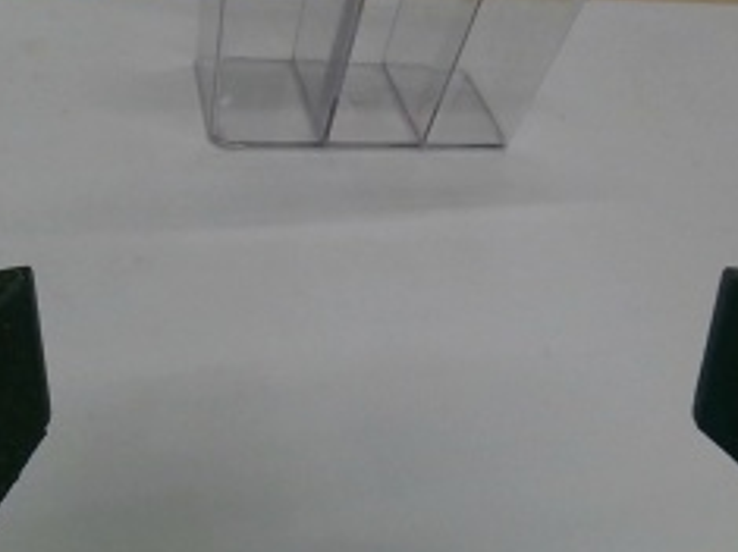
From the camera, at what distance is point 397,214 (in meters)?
0.252

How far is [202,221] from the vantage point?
22.7cm

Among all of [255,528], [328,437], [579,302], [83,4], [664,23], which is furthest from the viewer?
[664,23]

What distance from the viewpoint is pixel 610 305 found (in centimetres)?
24.9

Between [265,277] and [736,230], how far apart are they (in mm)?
205

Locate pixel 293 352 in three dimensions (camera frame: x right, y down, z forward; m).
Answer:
(-0.023, 0.023, 0.203)

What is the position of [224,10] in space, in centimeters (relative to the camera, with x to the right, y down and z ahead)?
(-4.8, -8.7, 22.1)

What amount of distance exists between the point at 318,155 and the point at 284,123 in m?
0.018

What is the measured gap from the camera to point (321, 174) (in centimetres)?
25.7

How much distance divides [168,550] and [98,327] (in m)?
0.067

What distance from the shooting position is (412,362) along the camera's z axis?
212 millimetres

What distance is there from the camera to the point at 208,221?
228mm

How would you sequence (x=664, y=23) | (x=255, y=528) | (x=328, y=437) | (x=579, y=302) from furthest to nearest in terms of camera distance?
1. (x=664, y=23)
2. (x=579, y=302)
3. (x=328, y=437)
4. (x=255, y=528)

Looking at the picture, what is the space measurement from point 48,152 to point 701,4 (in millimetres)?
403

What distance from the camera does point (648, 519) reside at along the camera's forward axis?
0.643ft

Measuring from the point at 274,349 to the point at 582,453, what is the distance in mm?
96

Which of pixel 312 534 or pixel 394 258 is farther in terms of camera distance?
pixel 394 258

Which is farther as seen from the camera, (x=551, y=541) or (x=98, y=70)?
(x=98, y=70)

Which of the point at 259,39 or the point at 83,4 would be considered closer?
the point at 259,39

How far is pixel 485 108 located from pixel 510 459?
0.142 metres

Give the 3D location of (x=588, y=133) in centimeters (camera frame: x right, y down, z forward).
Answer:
(9.9, -6.5, 31.8)

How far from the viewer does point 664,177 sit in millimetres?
309

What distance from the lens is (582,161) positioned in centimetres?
30.3
